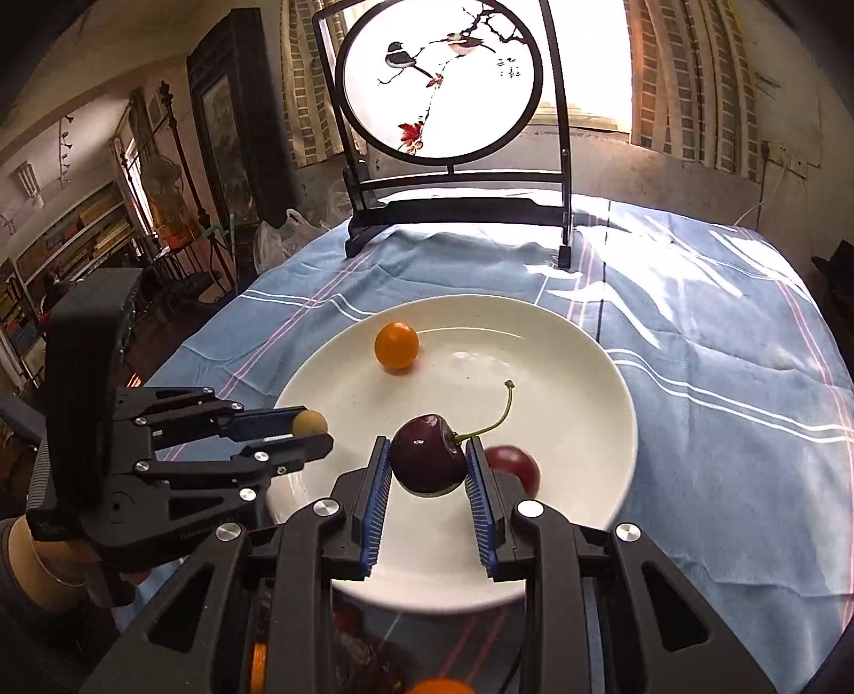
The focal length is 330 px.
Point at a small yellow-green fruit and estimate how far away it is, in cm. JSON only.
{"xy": [310, 422], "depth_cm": 19.0}
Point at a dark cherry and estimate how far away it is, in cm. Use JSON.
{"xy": [429, 454], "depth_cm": 11.2}
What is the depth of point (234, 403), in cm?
17.5
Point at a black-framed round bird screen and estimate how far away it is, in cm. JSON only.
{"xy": [443, 85], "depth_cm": 33.7}
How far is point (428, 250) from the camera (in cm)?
46.7
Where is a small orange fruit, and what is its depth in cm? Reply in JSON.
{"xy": [397, 345], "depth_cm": 25.5}
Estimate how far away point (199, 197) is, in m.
1.54
